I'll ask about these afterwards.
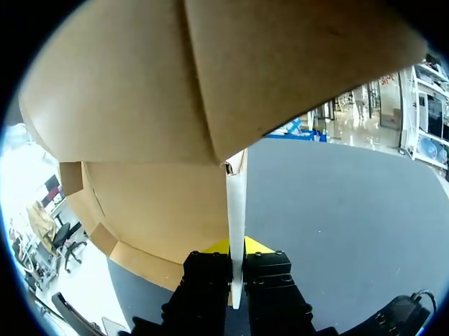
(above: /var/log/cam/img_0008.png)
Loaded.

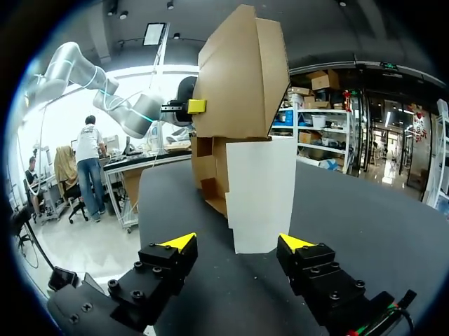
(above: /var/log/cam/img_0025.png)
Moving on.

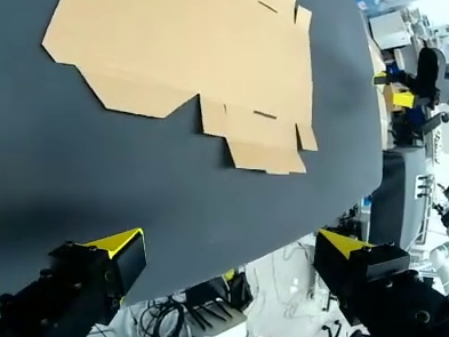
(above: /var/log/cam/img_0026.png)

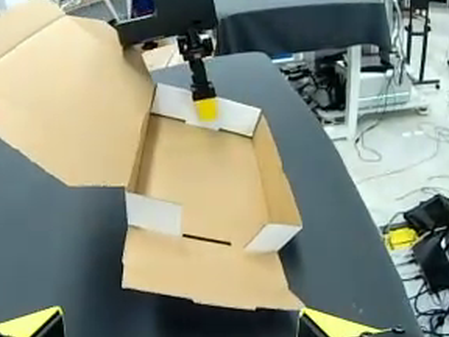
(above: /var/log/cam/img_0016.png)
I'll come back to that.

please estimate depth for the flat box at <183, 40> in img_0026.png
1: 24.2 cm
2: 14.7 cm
1

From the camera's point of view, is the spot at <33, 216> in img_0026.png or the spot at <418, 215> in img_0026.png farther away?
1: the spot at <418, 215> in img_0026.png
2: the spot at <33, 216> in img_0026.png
1

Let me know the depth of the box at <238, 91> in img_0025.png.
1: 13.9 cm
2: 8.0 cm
1

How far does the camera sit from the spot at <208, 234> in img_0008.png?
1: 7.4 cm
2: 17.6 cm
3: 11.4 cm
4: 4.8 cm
3

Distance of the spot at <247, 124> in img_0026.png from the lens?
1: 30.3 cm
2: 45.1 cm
1

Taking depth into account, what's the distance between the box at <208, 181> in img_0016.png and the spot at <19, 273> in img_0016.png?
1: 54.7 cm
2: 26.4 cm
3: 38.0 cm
2

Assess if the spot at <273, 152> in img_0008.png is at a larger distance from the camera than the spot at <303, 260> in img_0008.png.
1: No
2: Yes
2

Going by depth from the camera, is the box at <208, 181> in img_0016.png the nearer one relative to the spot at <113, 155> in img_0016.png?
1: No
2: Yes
1

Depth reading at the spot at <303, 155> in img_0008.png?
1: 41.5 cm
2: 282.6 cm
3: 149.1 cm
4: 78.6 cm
1

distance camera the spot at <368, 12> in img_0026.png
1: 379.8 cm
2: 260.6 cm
2

